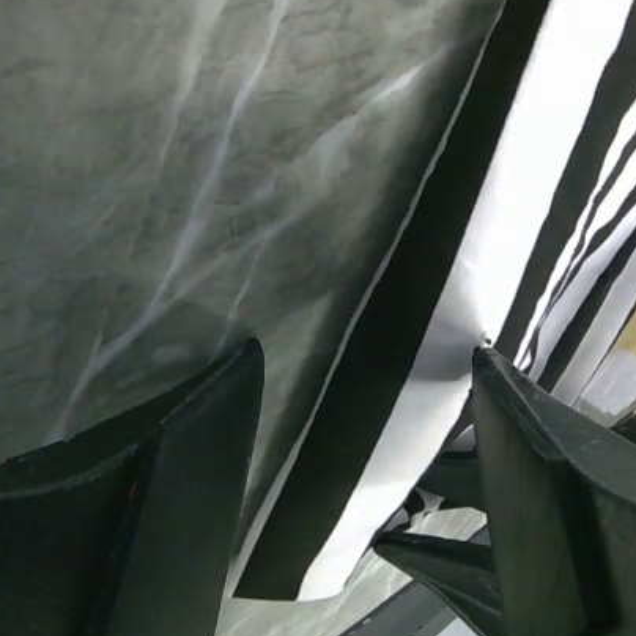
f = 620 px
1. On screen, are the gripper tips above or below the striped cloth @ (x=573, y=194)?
The gripper tips appear below the striped cloth @ (x=573, y=194) in the camera image.
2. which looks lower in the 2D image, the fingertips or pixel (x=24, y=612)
Pixel (x=24, y=612) is lower in the 2D image.
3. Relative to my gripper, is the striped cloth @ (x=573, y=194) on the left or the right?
My answer: right.
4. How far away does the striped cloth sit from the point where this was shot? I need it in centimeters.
Approximately 15.9 cm.
